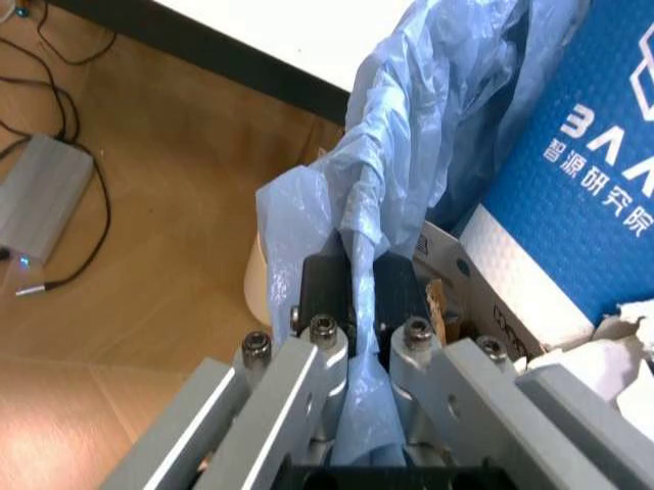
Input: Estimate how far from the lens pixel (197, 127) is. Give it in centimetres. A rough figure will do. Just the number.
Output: 111
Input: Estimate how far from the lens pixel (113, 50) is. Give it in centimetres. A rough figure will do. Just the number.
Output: 107
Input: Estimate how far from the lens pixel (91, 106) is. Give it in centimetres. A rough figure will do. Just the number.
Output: 96
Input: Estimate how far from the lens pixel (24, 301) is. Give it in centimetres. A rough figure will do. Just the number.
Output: 73
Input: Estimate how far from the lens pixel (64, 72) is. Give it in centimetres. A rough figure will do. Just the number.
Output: 97
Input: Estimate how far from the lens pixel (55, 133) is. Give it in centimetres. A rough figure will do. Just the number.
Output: 89
